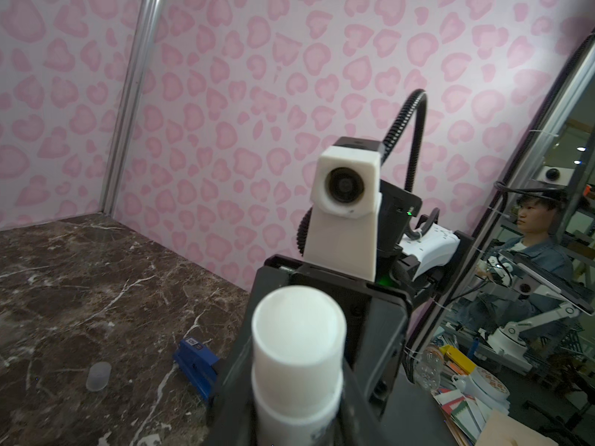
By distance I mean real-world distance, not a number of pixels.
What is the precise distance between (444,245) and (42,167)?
86.2 centimetres

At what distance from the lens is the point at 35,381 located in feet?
1.074

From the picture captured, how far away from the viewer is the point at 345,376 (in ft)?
0.258

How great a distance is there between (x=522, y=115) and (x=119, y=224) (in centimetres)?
110.2

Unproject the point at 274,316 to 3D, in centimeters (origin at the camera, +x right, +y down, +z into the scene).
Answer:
(-0.6, 2.3, 6.6)

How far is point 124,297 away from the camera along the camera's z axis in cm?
51.3

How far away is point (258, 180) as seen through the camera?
730 mm

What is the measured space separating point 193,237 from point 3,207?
1.355ft

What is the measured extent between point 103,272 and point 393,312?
637 millimetres

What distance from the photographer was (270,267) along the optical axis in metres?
0.161

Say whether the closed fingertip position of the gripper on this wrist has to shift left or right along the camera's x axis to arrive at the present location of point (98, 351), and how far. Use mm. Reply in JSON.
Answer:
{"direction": "left", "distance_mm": 318}

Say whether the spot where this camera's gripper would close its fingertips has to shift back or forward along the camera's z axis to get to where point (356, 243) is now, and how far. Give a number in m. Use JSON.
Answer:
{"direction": "forward", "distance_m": 0.057}

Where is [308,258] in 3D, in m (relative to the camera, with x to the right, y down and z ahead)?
(0.007, 0.022, 0.169)

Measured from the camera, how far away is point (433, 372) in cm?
67.0

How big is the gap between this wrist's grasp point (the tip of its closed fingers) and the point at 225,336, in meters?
0.504

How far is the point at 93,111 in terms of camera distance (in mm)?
648

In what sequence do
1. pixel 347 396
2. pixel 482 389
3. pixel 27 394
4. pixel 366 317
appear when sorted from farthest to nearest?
pixel 482 389, pixel 27 394, pixel 366 317, pixel 347 396

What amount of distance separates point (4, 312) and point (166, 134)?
0.525 meters

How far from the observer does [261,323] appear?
0.212 ft

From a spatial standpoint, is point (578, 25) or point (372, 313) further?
point (578, 25)

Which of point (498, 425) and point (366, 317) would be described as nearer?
point (366, 317)

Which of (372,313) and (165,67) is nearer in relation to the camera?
(372,313)

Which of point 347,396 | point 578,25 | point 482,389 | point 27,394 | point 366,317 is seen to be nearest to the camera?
point 347,396

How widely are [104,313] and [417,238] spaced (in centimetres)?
54.6

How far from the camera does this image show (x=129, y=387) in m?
0.371

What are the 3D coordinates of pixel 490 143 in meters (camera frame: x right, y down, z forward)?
(0.476, -0.183, 0.621)

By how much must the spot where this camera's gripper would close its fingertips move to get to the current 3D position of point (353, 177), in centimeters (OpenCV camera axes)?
(3.3, -7.4, 4.4)
